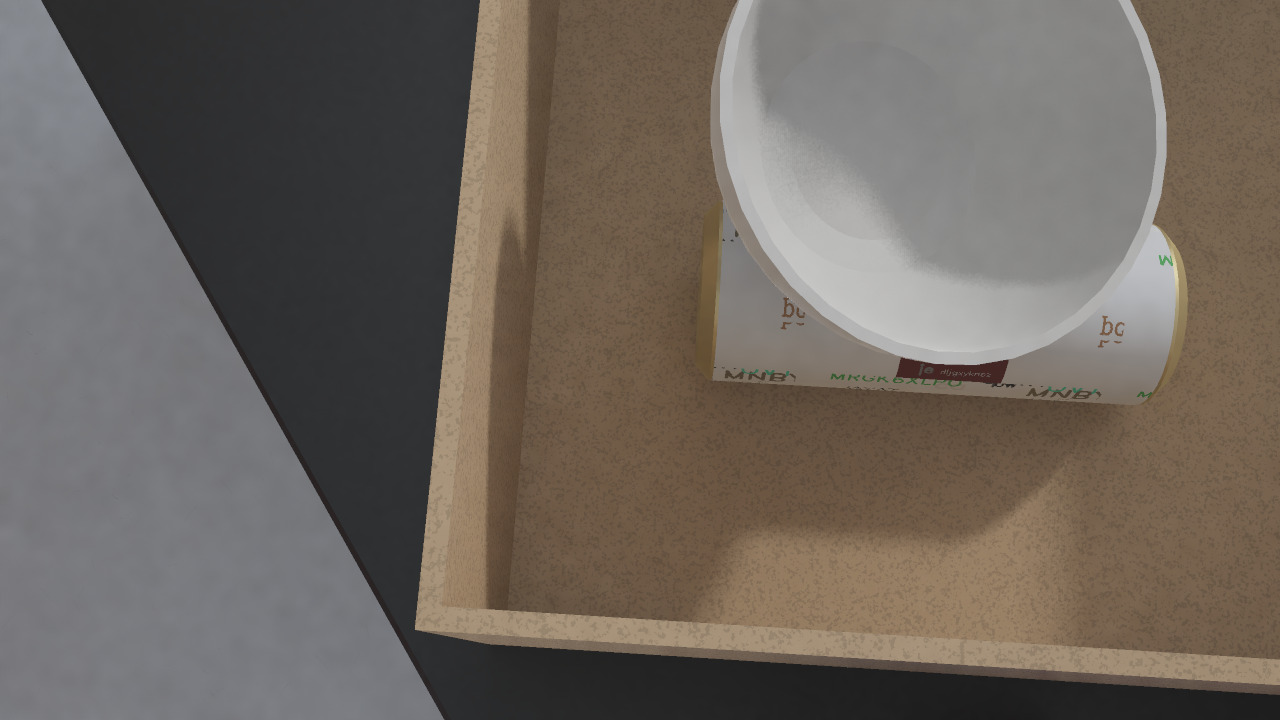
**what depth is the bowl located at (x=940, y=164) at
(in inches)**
13.8

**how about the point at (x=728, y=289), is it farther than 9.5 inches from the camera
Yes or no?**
Yes.

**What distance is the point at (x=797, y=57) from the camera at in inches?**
13.3

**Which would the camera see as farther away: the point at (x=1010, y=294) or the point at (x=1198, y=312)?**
point at (x=1198, y=312)

